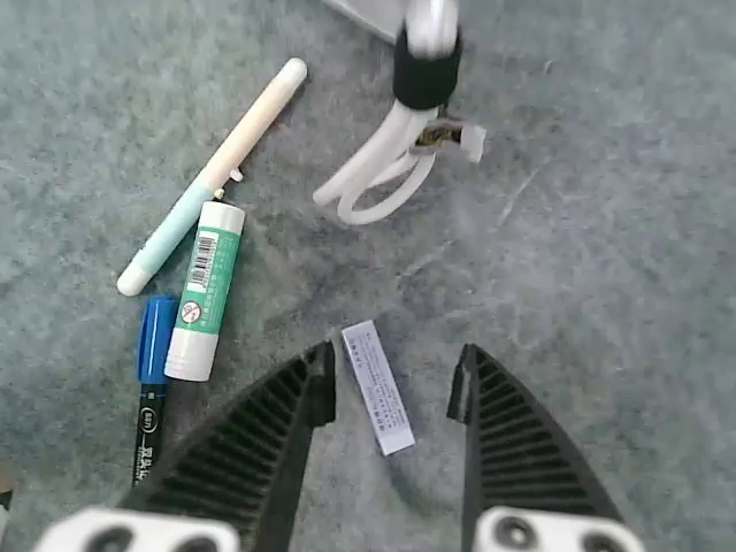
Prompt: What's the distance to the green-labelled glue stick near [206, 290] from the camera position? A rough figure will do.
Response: The depth is 24 centimeters.

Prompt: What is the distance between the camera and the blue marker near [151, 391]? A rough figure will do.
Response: Roughly 24 centimeters.

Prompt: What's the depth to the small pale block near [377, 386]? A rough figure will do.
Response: 25 centimeters or so.

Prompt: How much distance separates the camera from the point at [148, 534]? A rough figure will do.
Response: Around 7 centimeters.

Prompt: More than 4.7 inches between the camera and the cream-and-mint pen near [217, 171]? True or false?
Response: True

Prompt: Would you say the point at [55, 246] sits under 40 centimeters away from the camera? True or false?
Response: True

